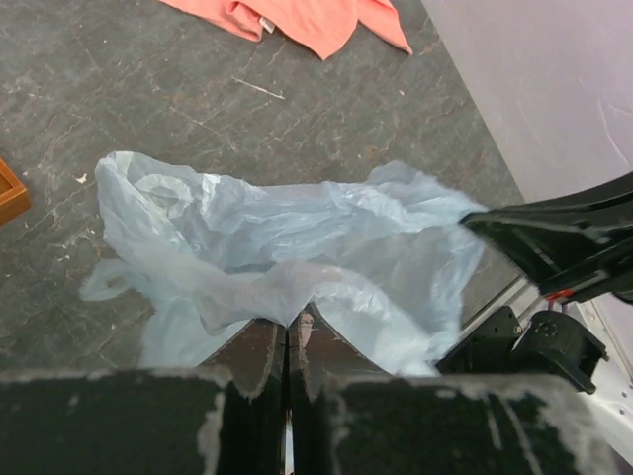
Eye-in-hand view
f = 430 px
Depth estimate for the small pale tag located at (267, 24), please.
The small pale tag located at (267, 24) sits about 52.2 cm away.
Tell me the distance between the small pale tag located at (267, 24) and the spot at pixel (72, 33).
The distance is about 22.1 cm.
How far off is the spot at pixel (56, 156) from whoever took this picture?
38.3 cm from the camera.
How much distance separates the camera from the spot at pixel (543, 222)?
32.1 cm or so.
What's the range from the camera to the spot at pixel (72, 33)?
About 41.6 cm from the camera.
Quick one: the spot at pixel (411, 150) or the spot at pixel (631, 441), which is farther out from the camera?
The spot at pixel (411, 150) is further.
